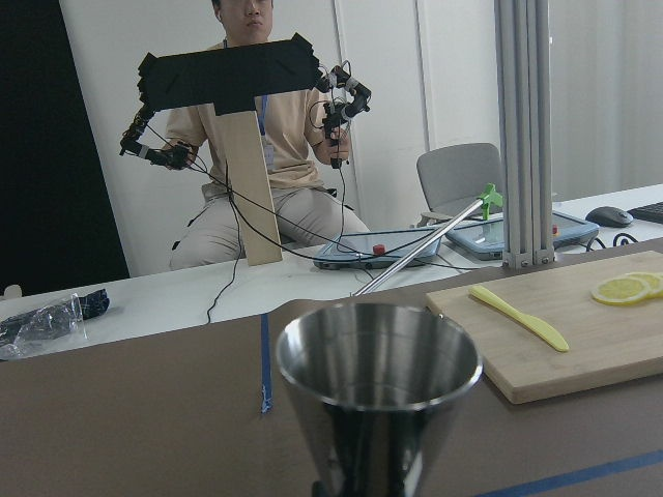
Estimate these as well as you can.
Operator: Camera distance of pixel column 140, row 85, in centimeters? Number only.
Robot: 115.5
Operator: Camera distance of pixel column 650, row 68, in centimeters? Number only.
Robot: 223.6
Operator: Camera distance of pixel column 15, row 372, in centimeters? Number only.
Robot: 61.9
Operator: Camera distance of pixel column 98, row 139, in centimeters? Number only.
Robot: 234.6
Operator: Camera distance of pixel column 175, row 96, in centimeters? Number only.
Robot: 115.9
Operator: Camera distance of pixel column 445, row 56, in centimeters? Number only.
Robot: 254.3
